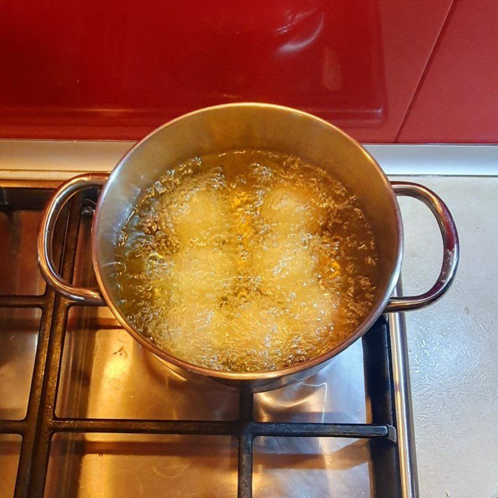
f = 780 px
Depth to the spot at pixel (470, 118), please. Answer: 62.9cm
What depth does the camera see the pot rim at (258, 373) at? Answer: 47.9cm
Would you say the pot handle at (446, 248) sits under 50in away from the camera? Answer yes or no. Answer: yes
